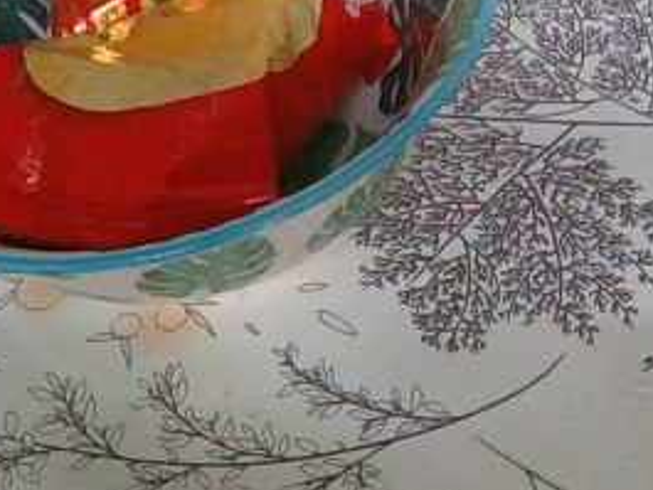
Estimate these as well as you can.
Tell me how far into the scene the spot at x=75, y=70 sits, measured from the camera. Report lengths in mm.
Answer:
Approximately 164 mm.
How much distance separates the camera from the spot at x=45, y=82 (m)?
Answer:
Roughly 0.162 m.
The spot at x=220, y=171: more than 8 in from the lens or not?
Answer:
no
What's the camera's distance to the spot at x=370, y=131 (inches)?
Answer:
7.7 in or so.
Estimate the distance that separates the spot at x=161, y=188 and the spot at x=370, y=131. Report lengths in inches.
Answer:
The distance is about 2.4 in.
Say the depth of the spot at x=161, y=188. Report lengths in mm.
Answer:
Roughly 145 mm from the viewpoint.
